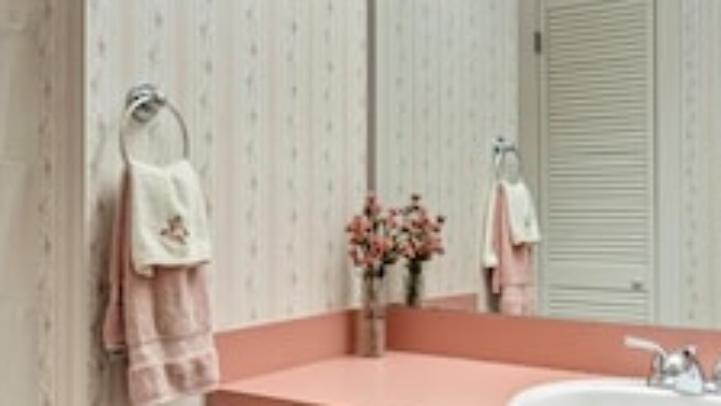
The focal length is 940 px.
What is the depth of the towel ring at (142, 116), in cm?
168.2
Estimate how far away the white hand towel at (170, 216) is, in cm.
163.0
